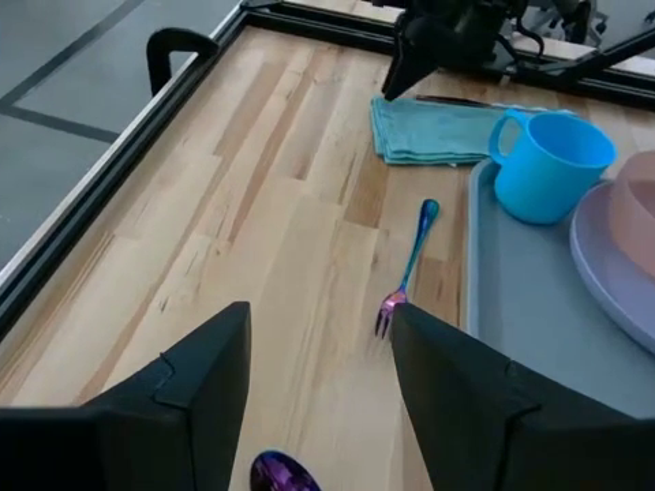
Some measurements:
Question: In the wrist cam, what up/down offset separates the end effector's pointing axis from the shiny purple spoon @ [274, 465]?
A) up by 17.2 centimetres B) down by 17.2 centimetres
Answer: B

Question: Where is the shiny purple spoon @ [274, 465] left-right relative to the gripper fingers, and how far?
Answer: left by 1.9 centimetres

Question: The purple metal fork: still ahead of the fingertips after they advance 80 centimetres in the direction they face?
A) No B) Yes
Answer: A

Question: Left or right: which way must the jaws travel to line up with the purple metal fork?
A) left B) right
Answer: B

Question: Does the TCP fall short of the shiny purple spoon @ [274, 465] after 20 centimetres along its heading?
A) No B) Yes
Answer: A

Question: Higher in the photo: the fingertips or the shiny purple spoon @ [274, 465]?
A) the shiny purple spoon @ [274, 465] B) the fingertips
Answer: B

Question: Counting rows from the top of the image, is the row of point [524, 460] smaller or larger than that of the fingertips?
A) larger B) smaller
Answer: A

